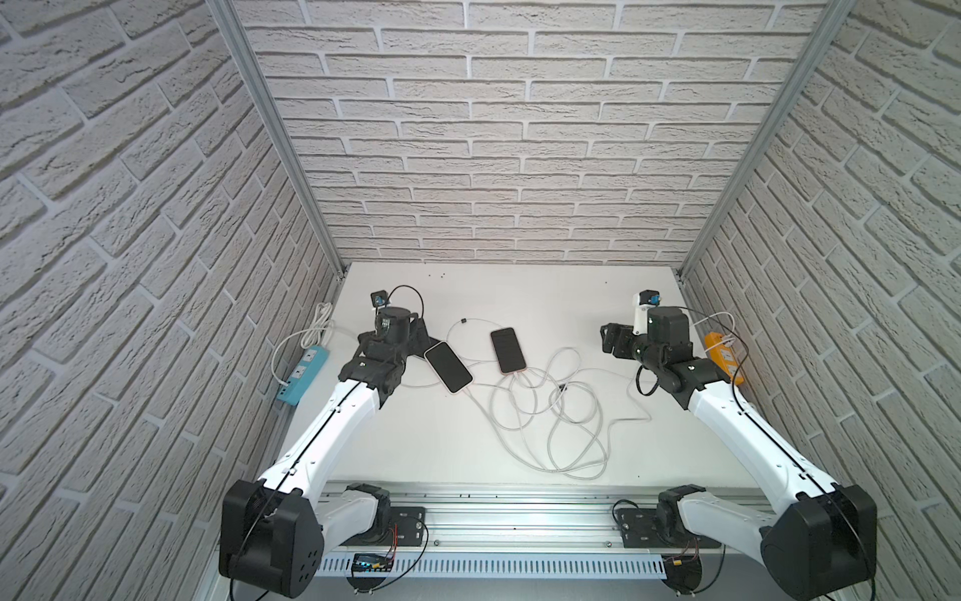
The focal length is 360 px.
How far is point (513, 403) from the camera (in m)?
0.908
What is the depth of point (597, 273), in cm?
124.2
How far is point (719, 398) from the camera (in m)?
0.529
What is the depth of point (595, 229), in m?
1.137
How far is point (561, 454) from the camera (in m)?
0.849
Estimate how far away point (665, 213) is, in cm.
109.4
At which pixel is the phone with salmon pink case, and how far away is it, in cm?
(510, 358), 99.1 cm
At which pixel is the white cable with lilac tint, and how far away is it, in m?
(462, 320), 1.090 m
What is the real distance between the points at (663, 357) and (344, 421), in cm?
51.1
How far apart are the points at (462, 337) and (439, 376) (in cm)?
15.0
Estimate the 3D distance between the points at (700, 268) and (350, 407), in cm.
113.9
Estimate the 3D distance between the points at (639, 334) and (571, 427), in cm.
30.7
